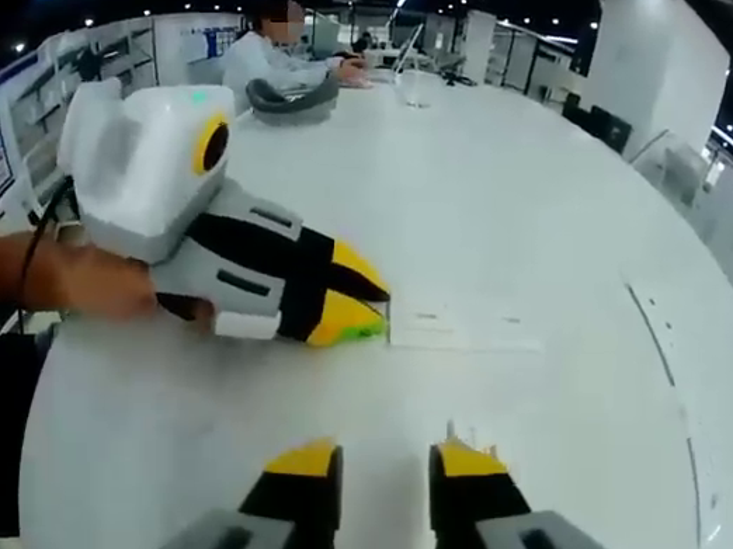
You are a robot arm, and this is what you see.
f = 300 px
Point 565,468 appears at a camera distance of 0.115 m.
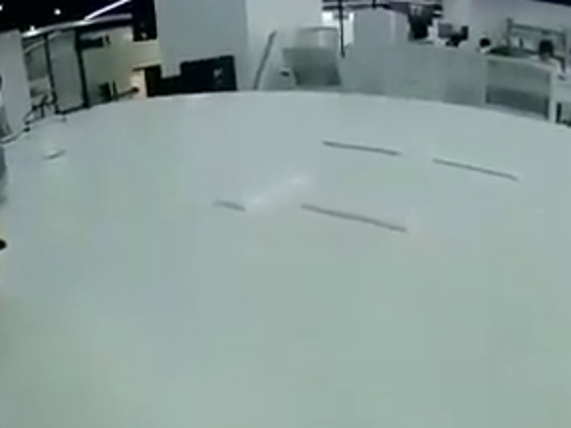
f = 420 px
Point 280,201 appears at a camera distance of 0.427 m.
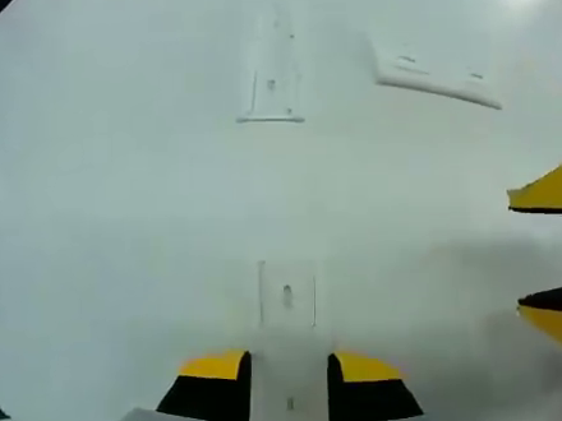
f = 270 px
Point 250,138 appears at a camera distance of 0.148 m.
